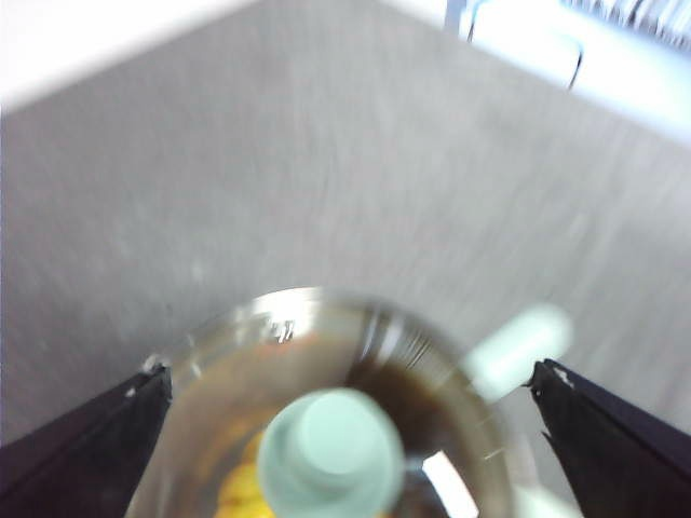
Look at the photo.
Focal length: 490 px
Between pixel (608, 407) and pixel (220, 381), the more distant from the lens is pixel (220, 381).
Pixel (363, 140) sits fifty-four centimetres from the camera.
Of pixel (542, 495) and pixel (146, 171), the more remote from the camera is pixel (146, 171).
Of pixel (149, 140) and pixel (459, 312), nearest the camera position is pixel (459, 312).
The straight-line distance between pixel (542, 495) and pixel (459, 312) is seventeen centimetres.
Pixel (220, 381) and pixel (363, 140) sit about thirty-nine centimetres from each other.
